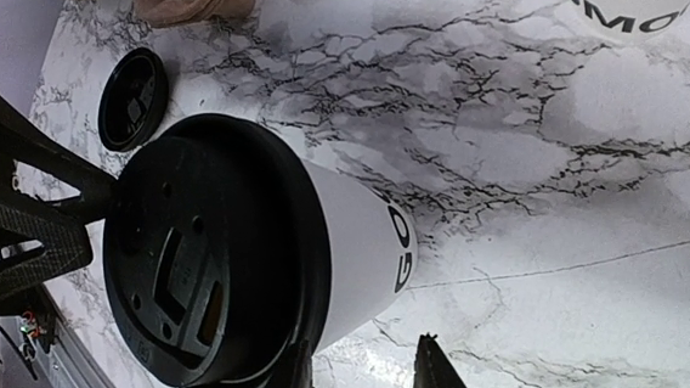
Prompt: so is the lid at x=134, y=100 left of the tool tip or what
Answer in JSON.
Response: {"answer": true}

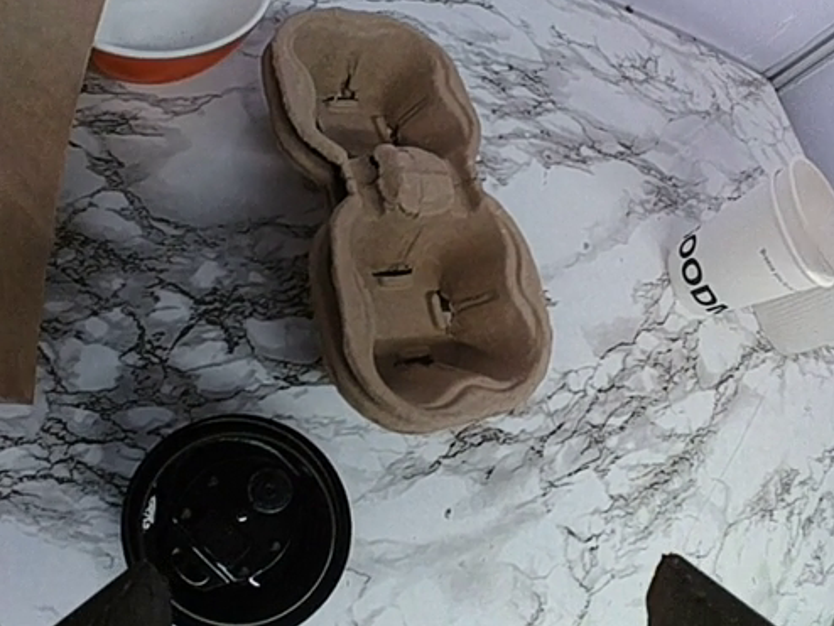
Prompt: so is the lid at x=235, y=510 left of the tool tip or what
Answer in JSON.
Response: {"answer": true}

